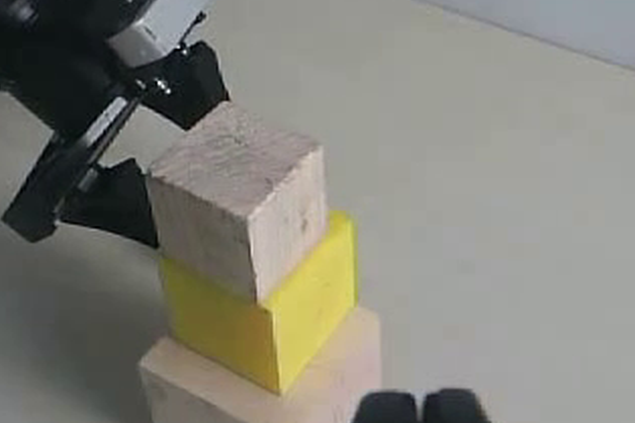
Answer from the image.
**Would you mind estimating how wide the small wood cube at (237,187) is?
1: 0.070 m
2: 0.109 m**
1

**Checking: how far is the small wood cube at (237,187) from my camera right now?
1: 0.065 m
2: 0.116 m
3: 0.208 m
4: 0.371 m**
4

